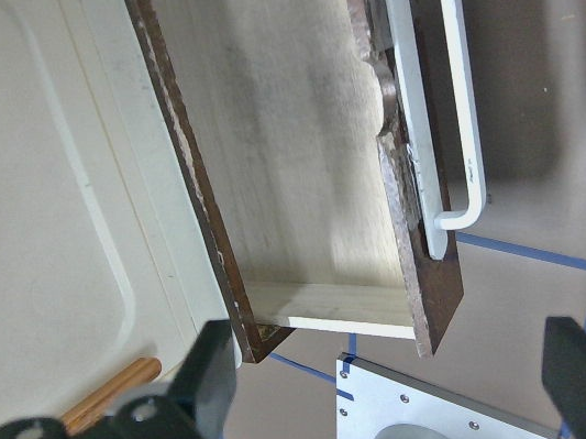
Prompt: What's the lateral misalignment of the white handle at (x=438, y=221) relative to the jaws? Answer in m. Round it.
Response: Something like 0.04 m right.

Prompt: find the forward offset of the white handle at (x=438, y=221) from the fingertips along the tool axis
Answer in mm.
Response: I'd say 145 mm.

